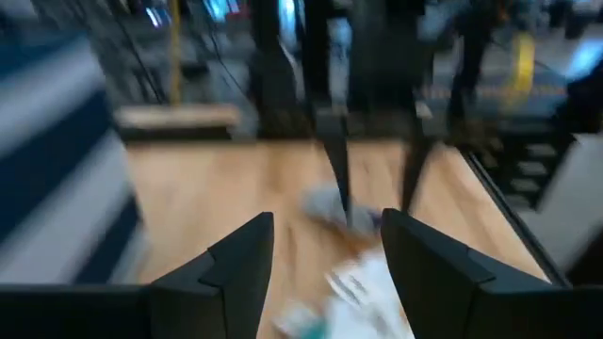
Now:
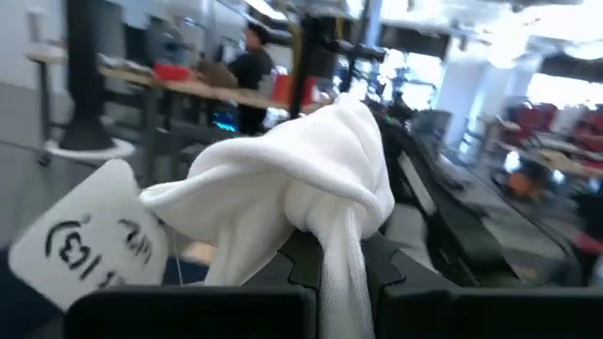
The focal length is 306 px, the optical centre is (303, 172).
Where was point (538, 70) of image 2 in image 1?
out of view
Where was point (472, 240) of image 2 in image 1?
moved
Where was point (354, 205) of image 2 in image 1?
moved
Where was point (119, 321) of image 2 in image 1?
on the gripper
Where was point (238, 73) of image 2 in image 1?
out of view
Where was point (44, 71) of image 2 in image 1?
out of view
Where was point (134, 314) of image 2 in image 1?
on the gripper
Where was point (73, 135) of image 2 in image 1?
out of view
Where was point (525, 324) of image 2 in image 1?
on the gripper
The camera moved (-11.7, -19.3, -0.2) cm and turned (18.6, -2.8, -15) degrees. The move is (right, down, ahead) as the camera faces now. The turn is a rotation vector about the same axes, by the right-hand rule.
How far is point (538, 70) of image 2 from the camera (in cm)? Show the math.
In image 1: out of view, so can't triangulate
Depth ≈ 427.4 cm
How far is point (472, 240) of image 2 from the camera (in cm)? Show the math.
In image 1: it moved, so can't triangulate
Depth ≈ 34.7 cm
